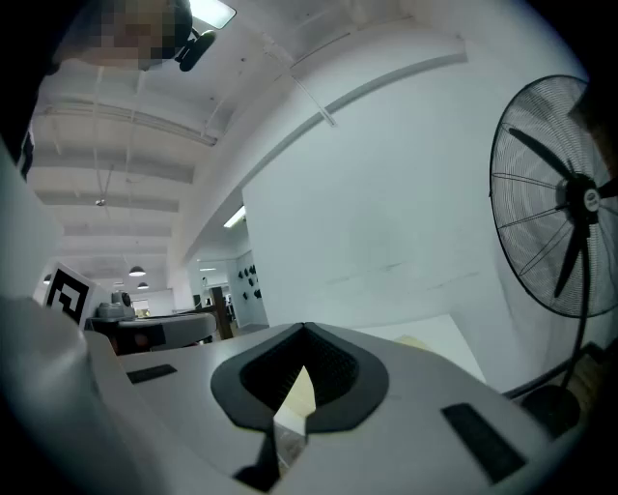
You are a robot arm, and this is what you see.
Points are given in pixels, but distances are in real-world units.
**Question:** need distance the point at (428, 171) to the point at (253, 235)
**Answer:** ~133 cm.

**Question:** Quick one: depth of the point at (253, 235)?
**Answer:** ~128 cm.

**Question:** From where the camera sits, does the point at (194, 163) lie nearer than the point at (428, 171)? Answer yes or no.
**Answer:** No.

